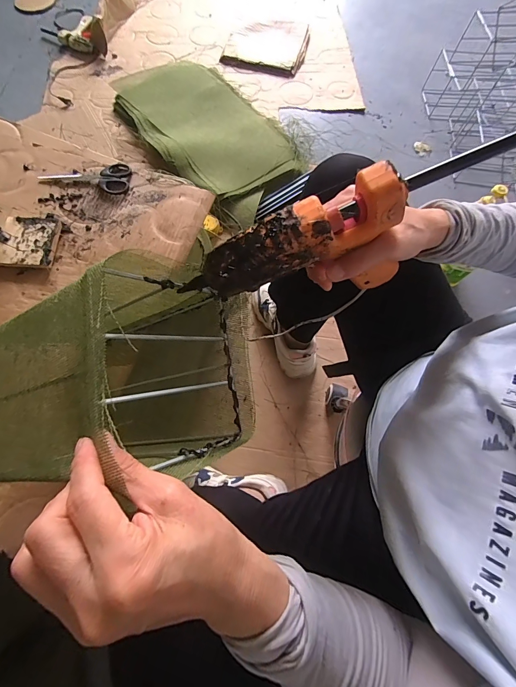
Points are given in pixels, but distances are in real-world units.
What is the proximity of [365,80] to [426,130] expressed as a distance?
0.290 meters

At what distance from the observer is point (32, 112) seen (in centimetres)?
98.3

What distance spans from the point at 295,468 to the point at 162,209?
0.596 m

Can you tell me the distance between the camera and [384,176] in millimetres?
209

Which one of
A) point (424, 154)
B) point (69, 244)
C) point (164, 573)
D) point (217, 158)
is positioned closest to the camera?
point (164, 573)

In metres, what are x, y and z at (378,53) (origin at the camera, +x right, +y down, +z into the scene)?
(0.450, -1.091, 1.103)

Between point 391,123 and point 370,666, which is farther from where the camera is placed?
point 391,123

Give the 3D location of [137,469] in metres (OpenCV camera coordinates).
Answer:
(-0.071, 0.070, 0.203)

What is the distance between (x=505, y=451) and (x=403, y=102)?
1246mm

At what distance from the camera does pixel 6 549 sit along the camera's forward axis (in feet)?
1.360

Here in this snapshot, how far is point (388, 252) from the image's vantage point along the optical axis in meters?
0.258

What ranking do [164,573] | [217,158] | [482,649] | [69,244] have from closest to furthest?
[164,573] < [482,649] < [69,244] < [217,158]

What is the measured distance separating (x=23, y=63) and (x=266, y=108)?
88.8 cm

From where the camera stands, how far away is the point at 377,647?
0.276 metres

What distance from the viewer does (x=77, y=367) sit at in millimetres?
217

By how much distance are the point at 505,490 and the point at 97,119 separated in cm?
130.0

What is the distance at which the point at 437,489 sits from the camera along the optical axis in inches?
11.13

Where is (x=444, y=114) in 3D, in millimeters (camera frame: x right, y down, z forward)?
(634, -793, 1042)

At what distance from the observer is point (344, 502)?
1.443 feet

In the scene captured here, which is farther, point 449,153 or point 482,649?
point 449,153

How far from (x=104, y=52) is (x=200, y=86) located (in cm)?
42.6

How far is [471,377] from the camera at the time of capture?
288 millimetres

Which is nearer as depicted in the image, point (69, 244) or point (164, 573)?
point (164, 573)
